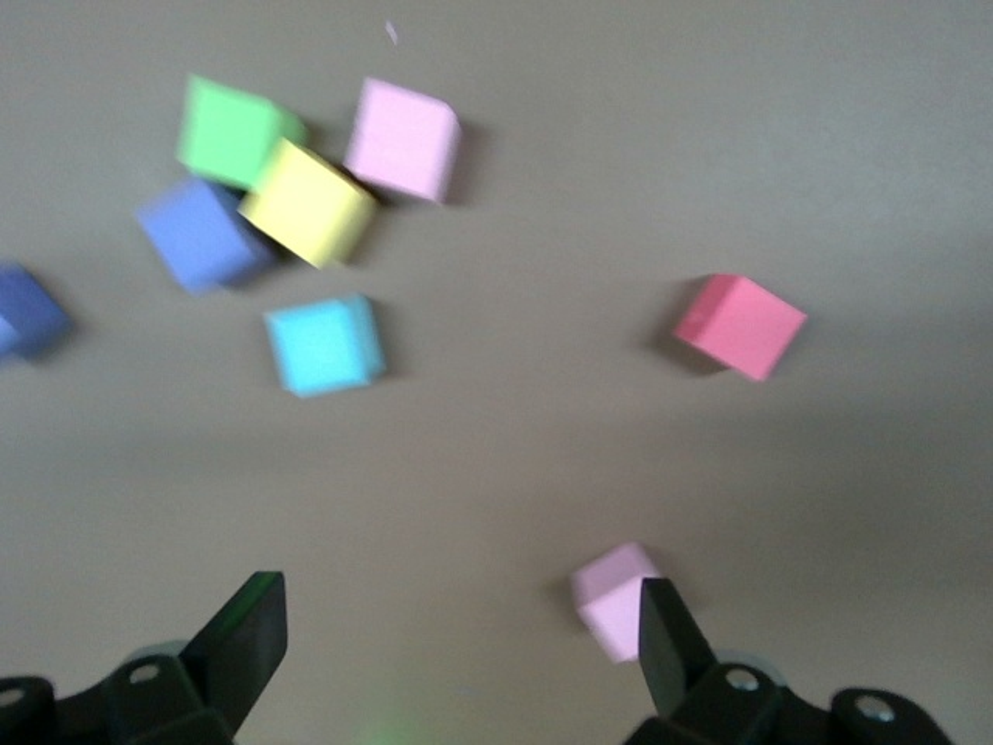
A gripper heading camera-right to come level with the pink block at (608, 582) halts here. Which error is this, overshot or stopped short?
Stopped short
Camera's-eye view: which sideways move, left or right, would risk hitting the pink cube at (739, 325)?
Right
